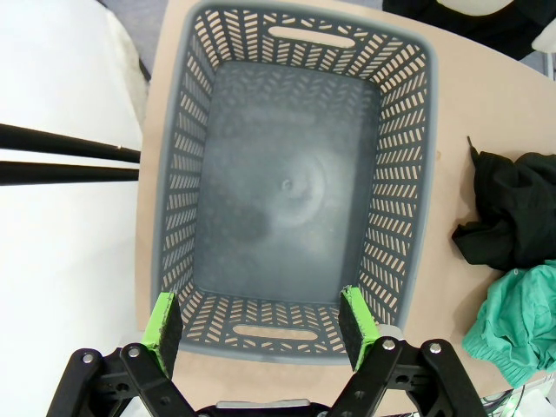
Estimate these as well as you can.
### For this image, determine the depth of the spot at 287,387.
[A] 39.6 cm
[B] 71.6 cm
A

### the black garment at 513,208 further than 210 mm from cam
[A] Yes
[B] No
A

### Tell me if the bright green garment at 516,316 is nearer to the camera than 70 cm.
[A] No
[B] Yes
B

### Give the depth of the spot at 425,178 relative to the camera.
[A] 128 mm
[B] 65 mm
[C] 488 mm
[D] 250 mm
D

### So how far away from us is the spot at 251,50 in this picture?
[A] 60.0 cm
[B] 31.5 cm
B

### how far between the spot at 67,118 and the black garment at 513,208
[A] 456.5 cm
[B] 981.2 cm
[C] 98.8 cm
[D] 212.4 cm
C

